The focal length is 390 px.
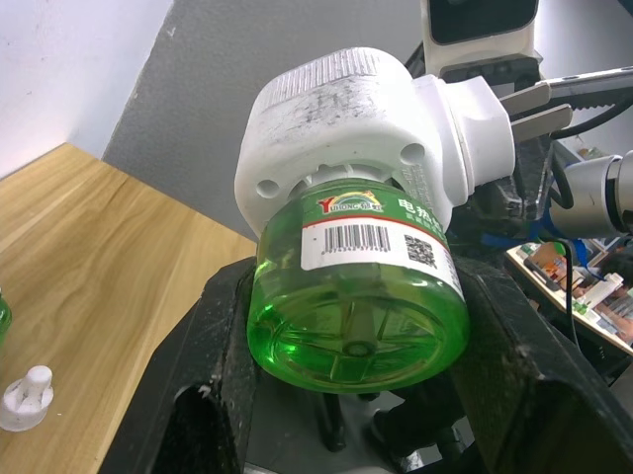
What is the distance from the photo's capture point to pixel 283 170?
0.090 meters

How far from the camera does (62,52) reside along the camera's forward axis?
37.6 centimetres

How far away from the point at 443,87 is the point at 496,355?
75mm

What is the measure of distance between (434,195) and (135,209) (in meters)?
0.471

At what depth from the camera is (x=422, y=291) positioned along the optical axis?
0.064 meters

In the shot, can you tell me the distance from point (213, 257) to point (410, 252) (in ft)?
1.536

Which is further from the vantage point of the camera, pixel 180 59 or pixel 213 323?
pixel 180 59

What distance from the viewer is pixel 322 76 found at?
0.337ft

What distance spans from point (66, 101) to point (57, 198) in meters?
0.116

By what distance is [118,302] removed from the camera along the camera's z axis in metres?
0.358

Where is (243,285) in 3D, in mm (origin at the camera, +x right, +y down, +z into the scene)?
(-14, 10, 78)

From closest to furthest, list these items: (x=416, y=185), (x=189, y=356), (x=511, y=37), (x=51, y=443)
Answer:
1. (x=189, y=356)
2. (x=416, y=185)
3. (x=511, y=37)
4. (x=51, y=443)

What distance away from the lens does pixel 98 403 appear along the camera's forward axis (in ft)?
0.902

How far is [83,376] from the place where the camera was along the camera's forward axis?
284 millimetres

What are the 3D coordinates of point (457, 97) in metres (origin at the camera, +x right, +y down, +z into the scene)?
(0.040, -0.038, 0.109)

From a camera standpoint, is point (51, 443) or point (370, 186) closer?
point (370, 186)

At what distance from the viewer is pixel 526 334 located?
0.061m

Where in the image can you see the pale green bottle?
(358, 296)
